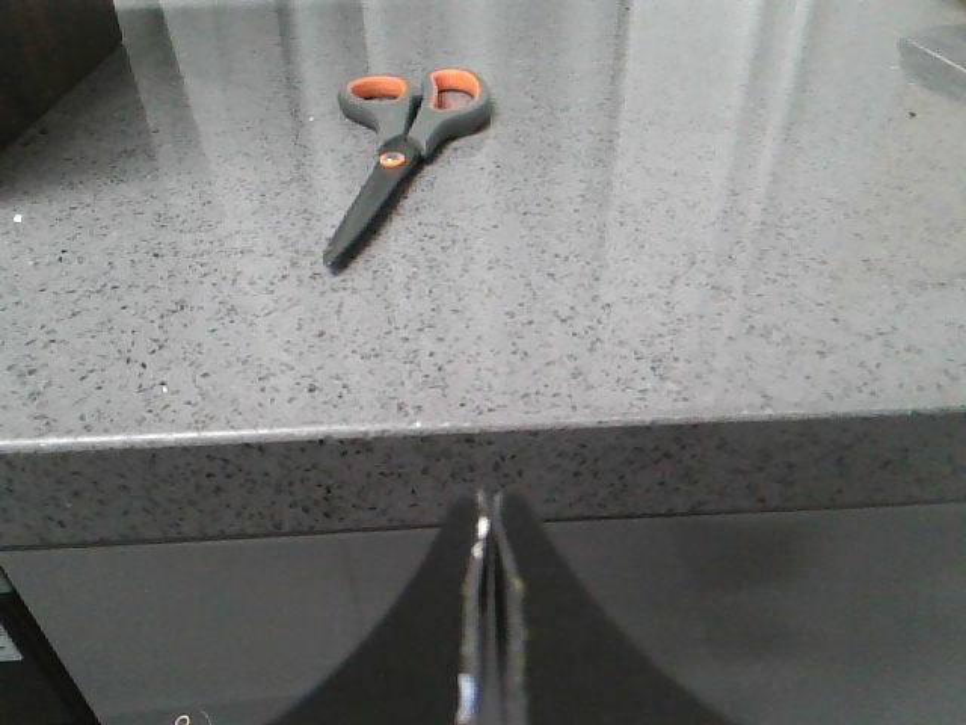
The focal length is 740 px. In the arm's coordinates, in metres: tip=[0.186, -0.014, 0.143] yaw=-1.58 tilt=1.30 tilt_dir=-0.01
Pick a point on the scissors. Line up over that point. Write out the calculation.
Scissors: pixel (411, 121)
Where the gripper would land: (501, 687)
Gap right in the image ≈ -0.032 m
Gap up in the image ≈ 0.277 m
Image right, in the arm's axes = (cos(yaw), sin(yaw)) = (cos(-1.58), sin(-1.58)) = (-0.009, -1.000)
Image up, in the arm's axes = (-sin(yaw), cos(yaw)) = (1.000, -0.009)
Move = gap right * image right + gap up * image up = -0.032 * (-0.009, -1.000) + 0.277 * (1.000, -0.009) = (0.277, 0.030) m
Target = tip + move = (0.186, -0.014) + (0.277, 0.030) = (0.463, 0.016) m
Length of the move = sqrt(0.277^2 + 0.030^2) = 0.279 m
Already lined up (within 0.02 m)? 0.279 >= 0.02, so no
